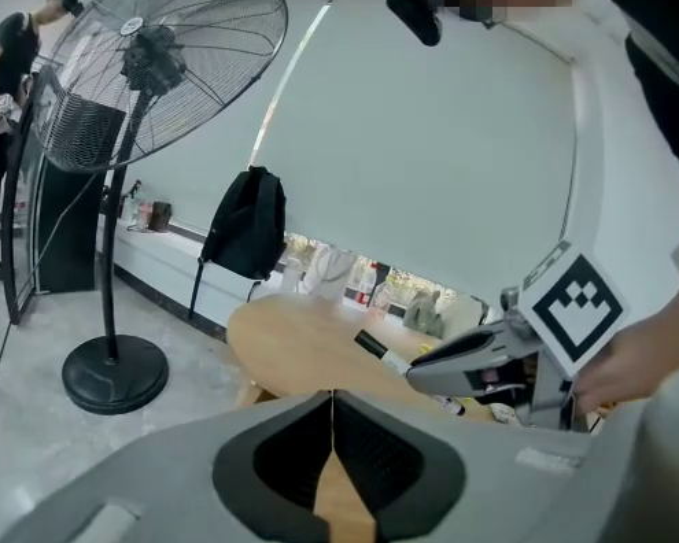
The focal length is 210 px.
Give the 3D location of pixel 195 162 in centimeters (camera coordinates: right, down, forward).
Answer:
(-91.7, -72.0, 110.2)

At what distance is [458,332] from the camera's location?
2.379 feet

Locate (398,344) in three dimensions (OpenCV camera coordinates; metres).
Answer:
(0.162, 0.199, 0.532)

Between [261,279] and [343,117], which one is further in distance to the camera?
[343,117]

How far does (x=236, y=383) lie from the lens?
73.7 centimetres

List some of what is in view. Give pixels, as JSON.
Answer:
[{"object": "standing fan", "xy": [161, 65]}]

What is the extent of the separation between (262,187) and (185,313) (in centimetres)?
79.2

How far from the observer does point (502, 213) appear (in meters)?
0.886

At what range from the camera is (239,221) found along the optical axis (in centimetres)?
87.8

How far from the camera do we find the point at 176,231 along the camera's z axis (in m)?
1.232

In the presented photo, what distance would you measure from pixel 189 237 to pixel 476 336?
158.7 cm

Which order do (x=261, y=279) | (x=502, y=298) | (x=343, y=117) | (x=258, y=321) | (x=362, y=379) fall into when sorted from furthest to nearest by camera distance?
1. (x=343, y=117)
2. (x=261, y=279)
3. (x=258, y=321)
4. (x=362, y=379)
5. (x=502, y=298)

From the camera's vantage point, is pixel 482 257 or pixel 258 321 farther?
pixel 482 257

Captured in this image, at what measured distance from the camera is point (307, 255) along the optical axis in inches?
40.87

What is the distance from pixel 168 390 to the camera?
54.9cm

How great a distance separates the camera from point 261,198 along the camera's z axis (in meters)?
0.790

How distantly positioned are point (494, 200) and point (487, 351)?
107.7cm

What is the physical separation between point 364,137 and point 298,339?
0.998 metres
